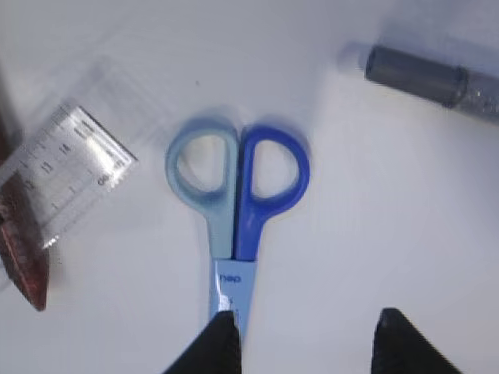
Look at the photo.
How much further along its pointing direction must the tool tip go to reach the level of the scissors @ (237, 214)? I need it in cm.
8cm
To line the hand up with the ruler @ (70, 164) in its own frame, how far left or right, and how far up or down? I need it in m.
left: 0.08m; up: 0.02m
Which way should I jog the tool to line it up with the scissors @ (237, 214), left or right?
left
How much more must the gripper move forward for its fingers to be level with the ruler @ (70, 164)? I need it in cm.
7cm
